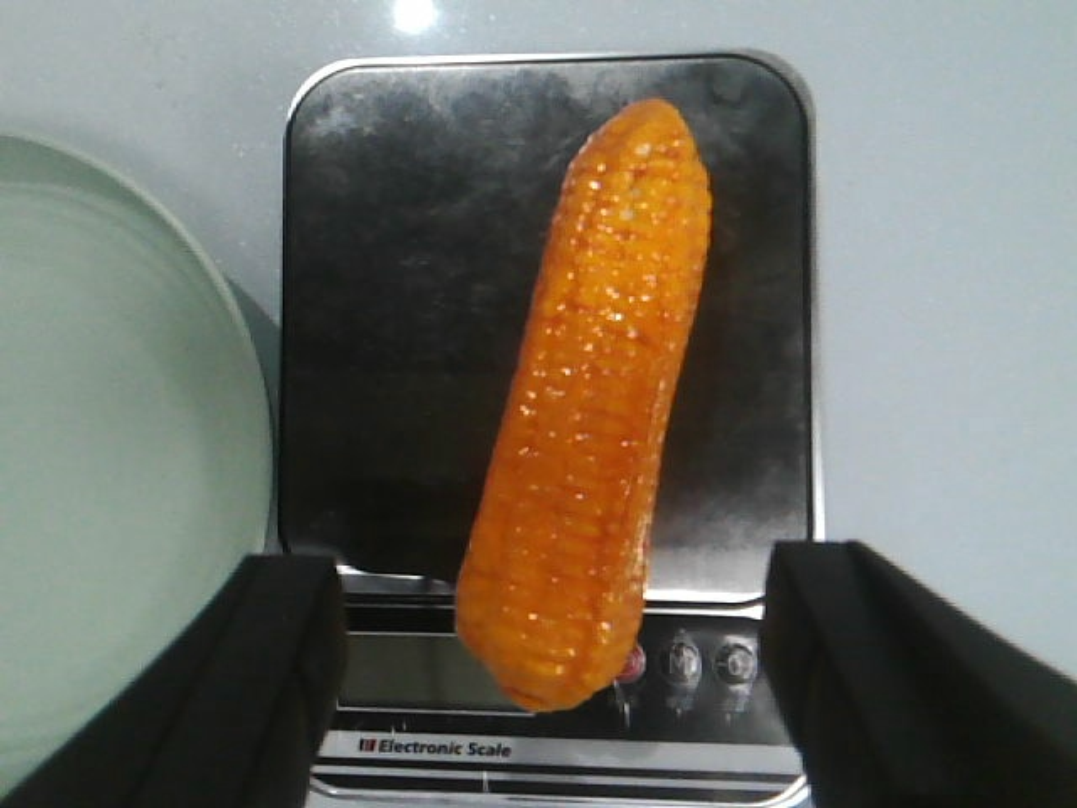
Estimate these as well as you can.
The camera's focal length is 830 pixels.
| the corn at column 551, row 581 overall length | 5.1 inches |
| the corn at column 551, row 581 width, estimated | 1.3 inches |
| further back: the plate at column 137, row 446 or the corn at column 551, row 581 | the plate |
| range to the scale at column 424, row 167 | 8.5 inches |
